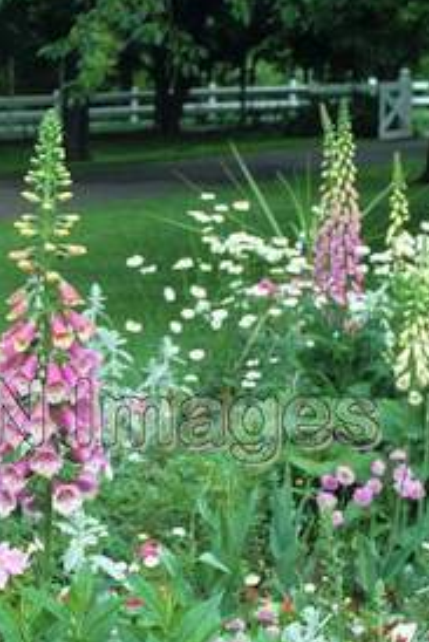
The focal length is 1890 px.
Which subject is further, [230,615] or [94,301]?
[94,301]

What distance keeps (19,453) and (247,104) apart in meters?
42.8

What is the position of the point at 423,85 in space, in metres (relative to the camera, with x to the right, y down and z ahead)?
(5.23, -5.91, 48.08)

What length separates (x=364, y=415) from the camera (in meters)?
7.68

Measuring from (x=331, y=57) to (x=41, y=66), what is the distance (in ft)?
27.8

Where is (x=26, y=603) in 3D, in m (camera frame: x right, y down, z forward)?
(-0.33, 0.50, 3.33)

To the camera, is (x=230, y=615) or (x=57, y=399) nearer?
(x=57, y=399)

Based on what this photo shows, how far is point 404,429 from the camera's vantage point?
7370 millimetres

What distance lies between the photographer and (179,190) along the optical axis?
82.7 ft

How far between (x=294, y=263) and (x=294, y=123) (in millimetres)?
32886

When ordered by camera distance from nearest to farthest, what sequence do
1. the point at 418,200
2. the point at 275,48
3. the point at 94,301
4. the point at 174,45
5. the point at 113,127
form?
1. the point at 94,301
2. the point at 174,45
3. the point at 418,200
4. the point at 275,48
5. the point at 113,127

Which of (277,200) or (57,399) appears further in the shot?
(277,200)

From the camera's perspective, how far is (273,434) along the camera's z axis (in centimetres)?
768

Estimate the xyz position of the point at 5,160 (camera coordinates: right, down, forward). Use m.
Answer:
(-3.70, -2.85, 33.49)

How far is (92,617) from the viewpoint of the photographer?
3350 millimetres

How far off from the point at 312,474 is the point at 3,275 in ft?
31.5

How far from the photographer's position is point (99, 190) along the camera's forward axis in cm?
2578

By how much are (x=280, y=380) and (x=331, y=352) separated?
0.36 m

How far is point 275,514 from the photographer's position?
20.0 ft

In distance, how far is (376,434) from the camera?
297 inches

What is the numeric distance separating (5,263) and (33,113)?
1012 inches

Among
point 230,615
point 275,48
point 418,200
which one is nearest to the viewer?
point 230,615

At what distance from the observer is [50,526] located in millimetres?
3999
